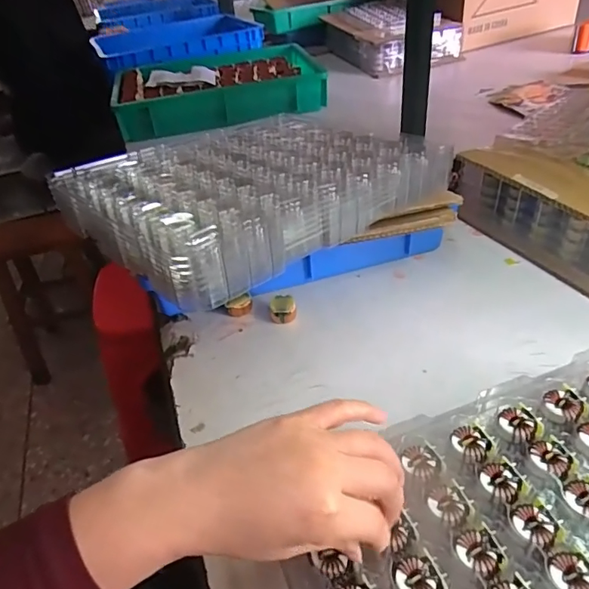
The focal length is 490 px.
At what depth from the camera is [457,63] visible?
4.030 feet

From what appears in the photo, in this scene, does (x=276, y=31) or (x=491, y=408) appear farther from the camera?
(x=276, y=31)

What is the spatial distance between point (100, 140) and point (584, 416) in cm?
155.4

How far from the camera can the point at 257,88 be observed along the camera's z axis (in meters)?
0.99

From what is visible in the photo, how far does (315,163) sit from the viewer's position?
0.47 meters

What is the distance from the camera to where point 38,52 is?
128.5 centimetres

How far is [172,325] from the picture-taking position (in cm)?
53.9

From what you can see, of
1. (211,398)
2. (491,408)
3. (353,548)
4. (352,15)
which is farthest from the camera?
(352,15)

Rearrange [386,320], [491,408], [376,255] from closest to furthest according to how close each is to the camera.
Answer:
[491,408]
[386,320]
[376,255]

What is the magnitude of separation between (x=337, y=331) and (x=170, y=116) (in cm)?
67.4

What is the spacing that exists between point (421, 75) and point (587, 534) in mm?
532

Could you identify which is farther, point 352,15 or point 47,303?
point 47,303

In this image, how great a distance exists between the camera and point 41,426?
141.3 cm

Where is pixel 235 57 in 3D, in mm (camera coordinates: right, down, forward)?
(-148, -589, 1226)

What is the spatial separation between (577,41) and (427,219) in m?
0.97

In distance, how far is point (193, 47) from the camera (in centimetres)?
124.5

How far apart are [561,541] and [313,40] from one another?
1.45 metres

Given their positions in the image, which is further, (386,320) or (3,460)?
(3,460)

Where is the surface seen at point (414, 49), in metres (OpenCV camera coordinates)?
(0.146, -0.298, 0.598)

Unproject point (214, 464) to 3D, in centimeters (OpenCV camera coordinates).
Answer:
(-4.0, 8.5, 24.7)

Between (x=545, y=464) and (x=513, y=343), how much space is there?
0.568ft

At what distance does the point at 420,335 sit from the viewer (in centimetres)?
50.7

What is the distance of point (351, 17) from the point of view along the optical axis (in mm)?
1308
